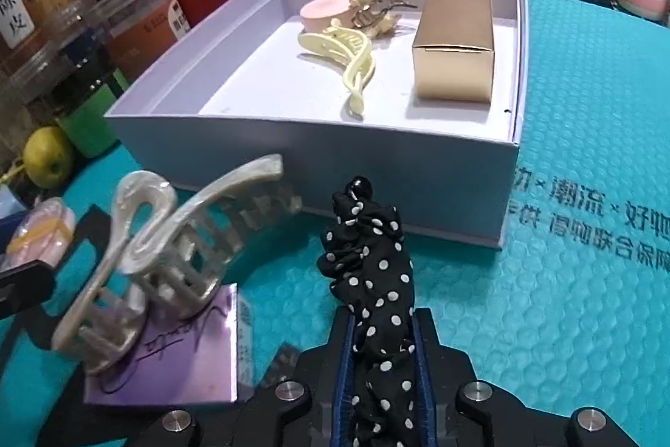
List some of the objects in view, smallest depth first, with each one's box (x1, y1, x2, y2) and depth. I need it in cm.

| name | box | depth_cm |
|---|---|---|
| purple box | [85, 284, 254, 407] | 12.4 |
| cream hair clip | [298, 19, 375, 117] | 23.1 |

